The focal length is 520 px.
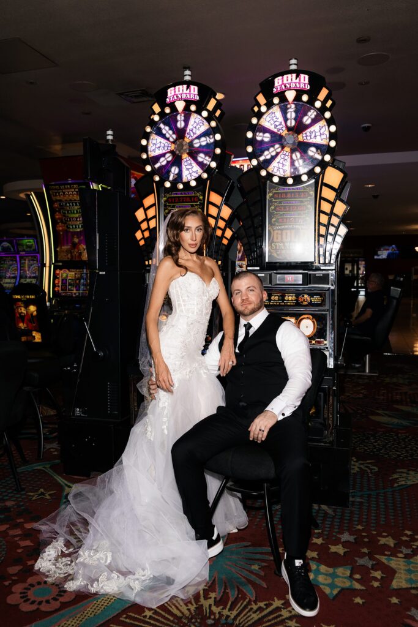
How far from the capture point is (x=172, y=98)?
3148mm

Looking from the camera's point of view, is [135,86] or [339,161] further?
[135,86]

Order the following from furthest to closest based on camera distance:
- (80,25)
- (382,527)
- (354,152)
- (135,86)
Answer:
(354,152)
(135,86)
(80,25)
(382,527)

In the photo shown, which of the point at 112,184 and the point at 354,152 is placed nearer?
the point at 112,184

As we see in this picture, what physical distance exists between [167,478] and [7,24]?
3.84 m

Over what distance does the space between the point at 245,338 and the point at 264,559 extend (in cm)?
95

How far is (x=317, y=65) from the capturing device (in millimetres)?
4992

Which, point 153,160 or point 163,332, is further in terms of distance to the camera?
point 153,160

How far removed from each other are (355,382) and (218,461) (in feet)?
12.6

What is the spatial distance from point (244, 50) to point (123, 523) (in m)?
4.15

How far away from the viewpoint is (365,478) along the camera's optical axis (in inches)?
121

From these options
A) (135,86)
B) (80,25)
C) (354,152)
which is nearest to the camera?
(80,25)

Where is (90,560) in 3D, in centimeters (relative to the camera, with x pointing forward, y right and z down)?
(212, -48, 101)

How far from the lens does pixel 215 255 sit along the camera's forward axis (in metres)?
3.24

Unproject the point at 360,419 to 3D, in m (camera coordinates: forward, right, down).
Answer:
(4.33, 1.26, 0.88)

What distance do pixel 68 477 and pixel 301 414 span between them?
1.63 m

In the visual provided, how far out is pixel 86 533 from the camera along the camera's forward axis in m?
2.38

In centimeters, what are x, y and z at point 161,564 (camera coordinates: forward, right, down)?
(207, -19, 100)

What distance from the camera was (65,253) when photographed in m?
5.95

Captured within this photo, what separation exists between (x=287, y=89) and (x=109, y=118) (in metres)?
4.13

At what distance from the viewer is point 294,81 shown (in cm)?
297

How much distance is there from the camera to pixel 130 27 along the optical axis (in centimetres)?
425

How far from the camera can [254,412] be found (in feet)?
7.46
